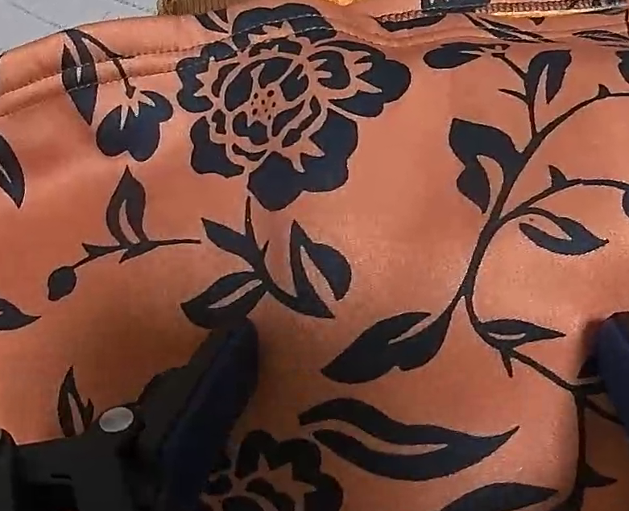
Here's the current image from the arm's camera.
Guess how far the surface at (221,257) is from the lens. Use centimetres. roughly 12.3 centimetres
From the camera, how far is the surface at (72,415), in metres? roughly 0.111 metres
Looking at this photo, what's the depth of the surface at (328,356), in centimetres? roughly 10.4 centimetres
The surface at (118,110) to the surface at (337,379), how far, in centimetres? roughly 10.8 centimetres
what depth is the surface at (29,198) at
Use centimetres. roughly 14.9 centimetres
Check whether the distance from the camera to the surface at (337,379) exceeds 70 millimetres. yep
